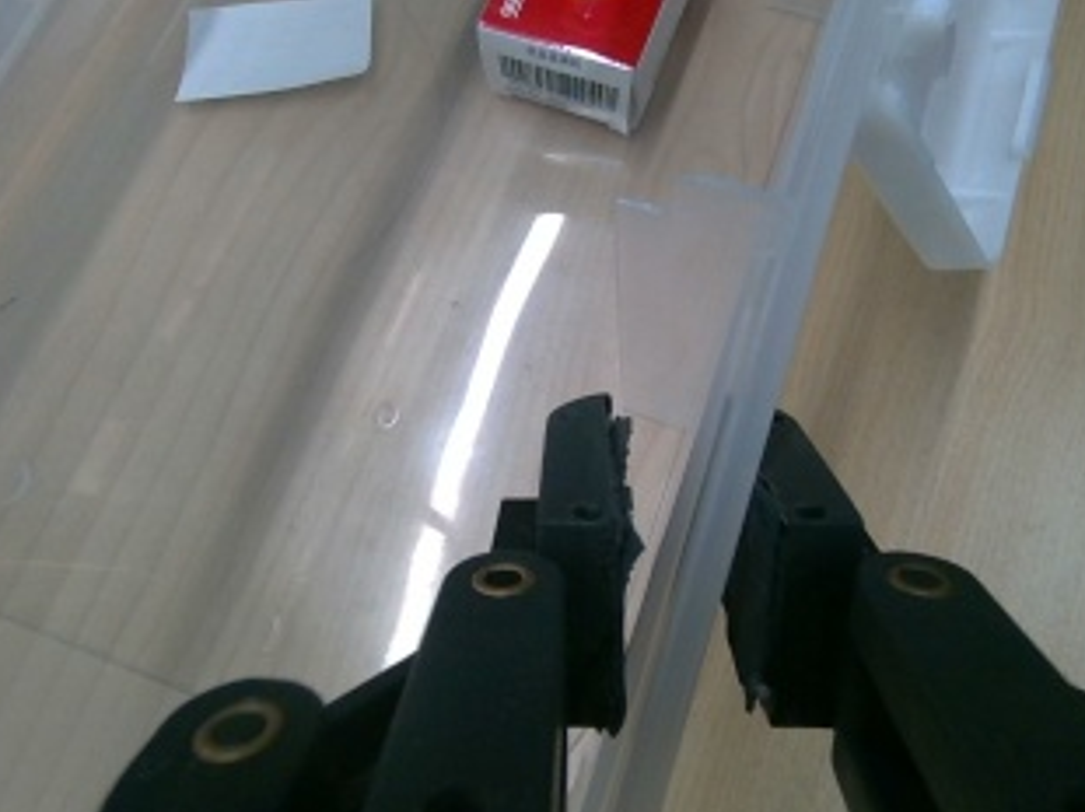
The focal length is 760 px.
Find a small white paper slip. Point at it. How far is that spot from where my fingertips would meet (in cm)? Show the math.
Where the fingertips would meet: pixel (653, 460), depth ≈ 11.2 cm
Small white paper slip: pixel (267, 47), depth ≈ 20.5 cm
Forward = object depth - fingertip depth = 20.5 - 11.2 = 9.3 cm
Right of the fingertips ≈ -9.6 cm
Down from the fingertips ≈ -10.7 cm
Total distance = sqrt(forward^2 + right^2 + down^2) = sqrt(9.3^2 + (-9.6)^2 + (-10.7)^2) = 17.1 cm
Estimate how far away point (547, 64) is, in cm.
18.0
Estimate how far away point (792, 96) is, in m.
0.20
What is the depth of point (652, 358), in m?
0.17
